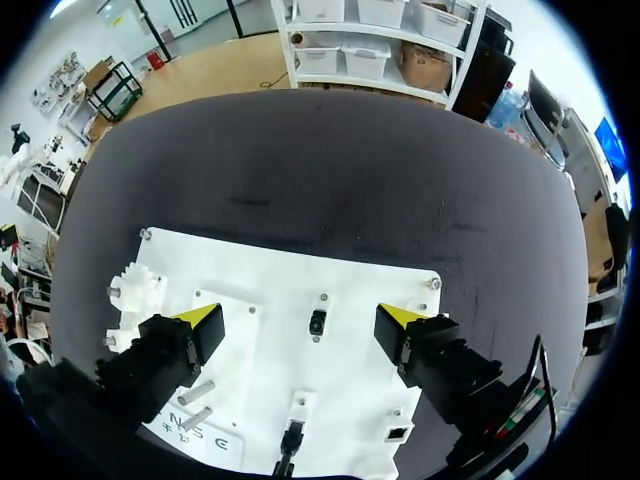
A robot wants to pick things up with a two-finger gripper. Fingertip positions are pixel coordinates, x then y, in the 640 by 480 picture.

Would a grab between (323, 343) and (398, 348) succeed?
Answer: No

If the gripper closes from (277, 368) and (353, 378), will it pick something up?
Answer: No

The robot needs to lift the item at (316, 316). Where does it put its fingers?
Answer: [[296, 318], [341, 323]]

